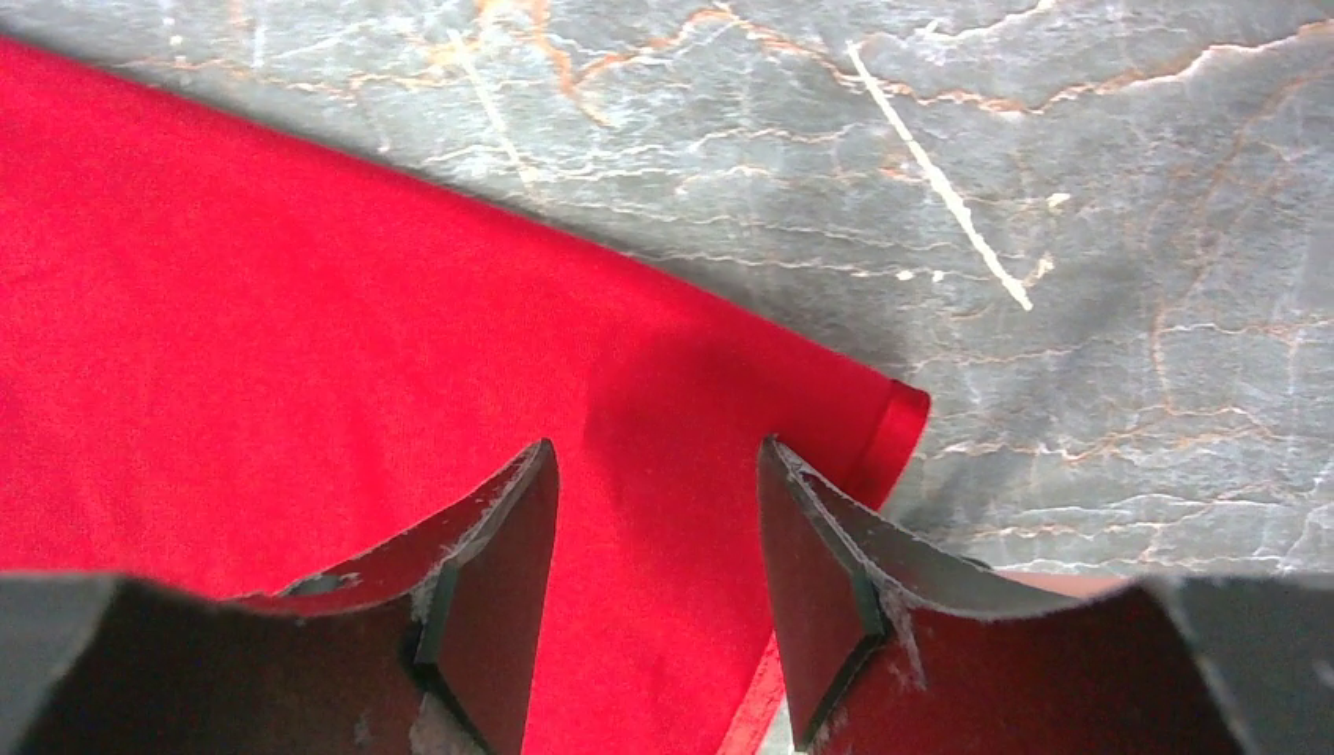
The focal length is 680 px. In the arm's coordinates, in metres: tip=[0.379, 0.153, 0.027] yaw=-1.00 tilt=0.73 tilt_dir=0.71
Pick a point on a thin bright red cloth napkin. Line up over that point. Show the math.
Thin bright red cloth napkin: pixel (302, 334)
Spot straight below the gripper: (665, 437)
Error right in the image ≈ -0.095 m
Error up in the image ≈ 0.024 m
Image right, in the arm's axes = (cos(yaw), sin(yaw)) = (cos(-1.00), sin(-1.00)) = (0.540, -0.841)
Image up, in the arm's axes = (-sin(yaw), cos(yaw)) = (0.841, 0.540)
Move = error right * image right + error up * image up = -0.095 * (0.540, -0.841) + 0.024 * (0.841, 0.540) = (-0.031, 0.093) m
Target = tip + move = (0.379, 0.153) + (-0.031, 0.093) = (0.348, 0.246) m
Length of the move = sqrt((-0.031)^2 + 0.093^2) = 0.098 m
Lined up to begin with (within 0.02 m)? 0.098 >= 0.02, so no
